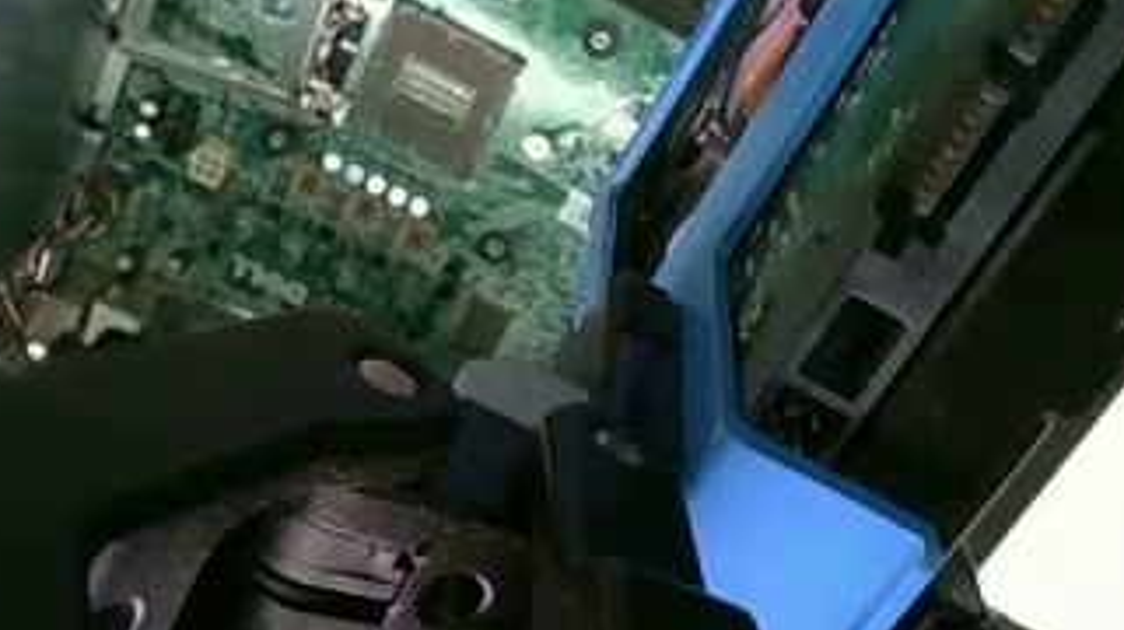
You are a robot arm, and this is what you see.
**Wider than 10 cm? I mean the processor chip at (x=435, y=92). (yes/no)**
No

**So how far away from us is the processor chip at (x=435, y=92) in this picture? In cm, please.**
Roughly 42.0 cm.

